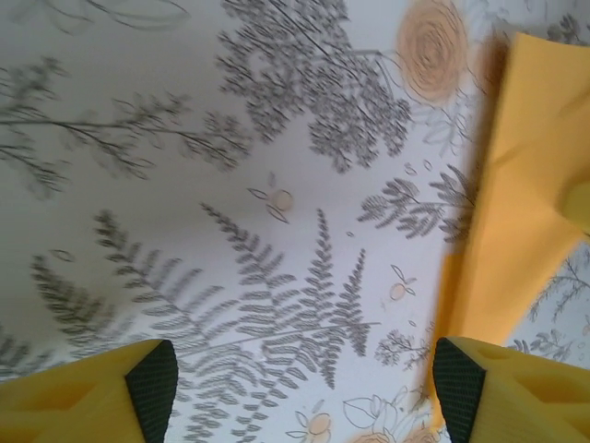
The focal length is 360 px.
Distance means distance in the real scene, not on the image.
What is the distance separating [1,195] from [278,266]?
0.083 m

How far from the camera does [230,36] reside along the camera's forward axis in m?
0.109

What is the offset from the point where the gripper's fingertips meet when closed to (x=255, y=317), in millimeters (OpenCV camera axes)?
(-17, 0, 37)

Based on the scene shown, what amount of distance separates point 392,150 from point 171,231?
0.092 m

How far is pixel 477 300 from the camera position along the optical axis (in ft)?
0.587

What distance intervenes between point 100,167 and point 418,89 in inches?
4.83

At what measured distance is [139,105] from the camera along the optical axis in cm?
10.1

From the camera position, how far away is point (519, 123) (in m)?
0.164

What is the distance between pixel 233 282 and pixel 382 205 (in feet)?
0.226

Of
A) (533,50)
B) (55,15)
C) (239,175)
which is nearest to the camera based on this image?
(55,15)

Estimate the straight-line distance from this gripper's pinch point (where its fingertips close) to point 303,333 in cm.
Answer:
4.9

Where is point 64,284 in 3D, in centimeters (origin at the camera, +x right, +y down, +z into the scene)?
(-6.5, 1.7, 9.9)

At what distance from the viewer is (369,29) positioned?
13.2 cm

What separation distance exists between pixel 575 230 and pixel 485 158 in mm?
60

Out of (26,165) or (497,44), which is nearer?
(26,165)

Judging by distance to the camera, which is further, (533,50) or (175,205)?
(533,50)

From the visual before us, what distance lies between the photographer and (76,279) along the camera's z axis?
0.100 metres

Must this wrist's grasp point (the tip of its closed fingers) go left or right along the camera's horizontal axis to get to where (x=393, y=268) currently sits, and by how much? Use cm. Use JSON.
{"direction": "right", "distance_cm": 4.0}

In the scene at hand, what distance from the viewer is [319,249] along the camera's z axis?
0.139 metres

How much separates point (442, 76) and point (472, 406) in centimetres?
13.2

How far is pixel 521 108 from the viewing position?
162 millimetres

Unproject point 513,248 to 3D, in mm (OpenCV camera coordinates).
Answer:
(107, 13, 177)

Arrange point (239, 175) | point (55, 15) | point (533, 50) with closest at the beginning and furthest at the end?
point (55, 15), point (239, 175), point (533, 50)

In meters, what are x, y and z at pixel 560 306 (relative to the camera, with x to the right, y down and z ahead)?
(0.180, 0.058, 0.244)

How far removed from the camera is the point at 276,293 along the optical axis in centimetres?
13.3

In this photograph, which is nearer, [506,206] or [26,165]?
[26,165]

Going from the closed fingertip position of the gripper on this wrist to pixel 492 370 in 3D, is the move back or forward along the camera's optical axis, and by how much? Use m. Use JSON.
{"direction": "back", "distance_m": 0.024}
